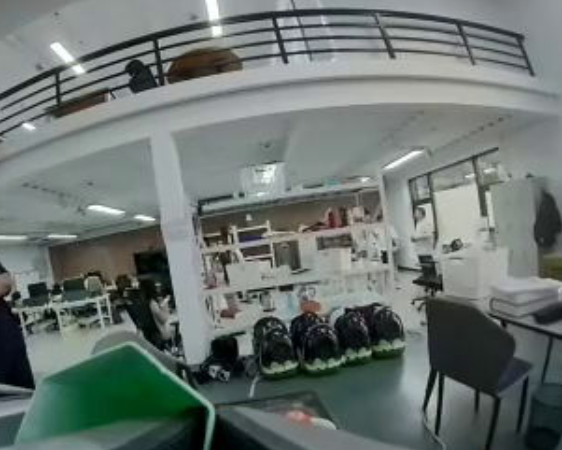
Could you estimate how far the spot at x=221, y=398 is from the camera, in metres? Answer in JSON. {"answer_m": 1.852}
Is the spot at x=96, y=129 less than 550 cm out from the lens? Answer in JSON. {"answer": true}
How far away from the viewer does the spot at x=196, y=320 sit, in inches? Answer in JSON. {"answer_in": 99.4}
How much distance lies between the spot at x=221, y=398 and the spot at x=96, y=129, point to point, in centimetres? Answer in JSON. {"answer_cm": 286.1}
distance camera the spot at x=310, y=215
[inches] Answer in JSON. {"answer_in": 303.2}
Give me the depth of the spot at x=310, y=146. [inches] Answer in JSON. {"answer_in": 180.0}
